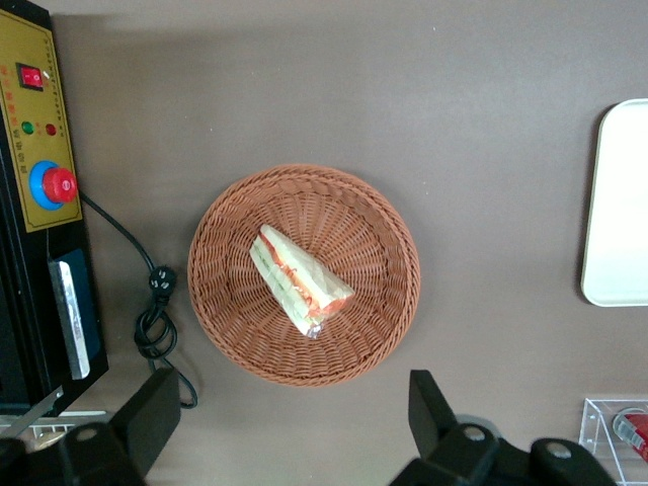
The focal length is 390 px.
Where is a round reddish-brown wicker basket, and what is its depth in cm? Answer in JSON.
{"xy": [224, 305], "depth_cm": 53.8}
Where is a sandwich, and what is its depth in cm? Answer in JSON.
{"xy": [301, 282], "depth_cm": 44.1}
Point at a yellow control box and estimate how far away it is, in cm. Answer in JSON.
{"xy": [41, 152], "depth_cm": 45.5}
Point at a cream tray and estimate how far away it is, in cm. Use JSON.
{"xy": [620, 203], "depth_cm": 50.3}
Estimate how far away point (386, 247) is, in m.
0.516
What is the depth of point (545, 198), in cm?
51.1
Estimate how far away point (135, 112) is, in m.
0.510
